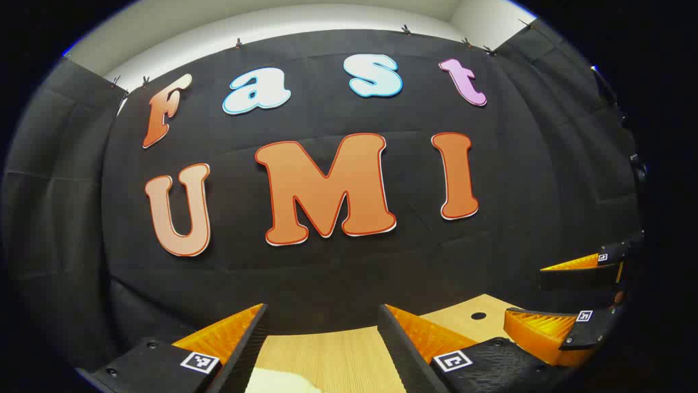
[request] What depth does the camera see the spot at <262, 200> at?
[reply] 23.9 inches
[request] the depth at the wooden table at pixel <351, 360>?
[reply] 17.1 inches
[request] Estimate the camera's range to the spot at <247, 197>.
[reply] 23.7 inches
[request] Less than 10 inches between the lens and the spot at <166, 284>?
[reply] no
